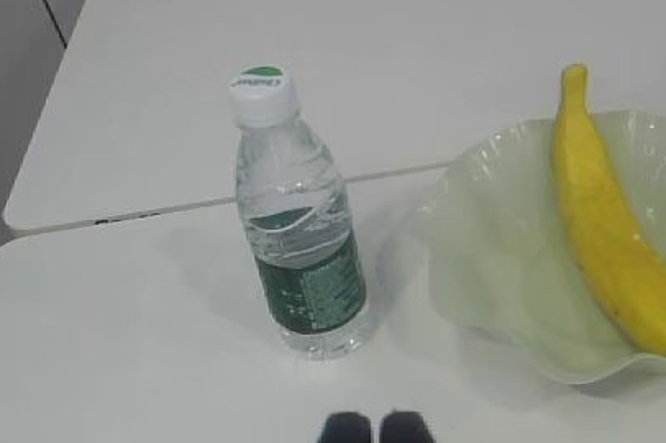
The bottle at (294, 207) width? No need to be exact. 6 cm
